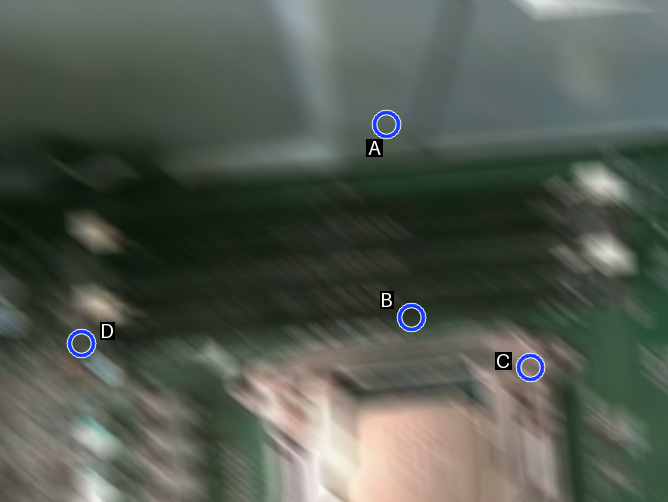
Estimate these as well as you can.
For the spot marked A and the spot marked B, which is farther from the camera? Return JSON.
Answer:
{"value": "spot marked B"}
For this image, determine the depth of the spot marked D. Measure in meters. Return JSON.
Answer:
{"value_m": 0.207}
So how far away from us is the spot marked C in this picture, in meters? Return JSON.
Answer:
{"value_m": 0.193}
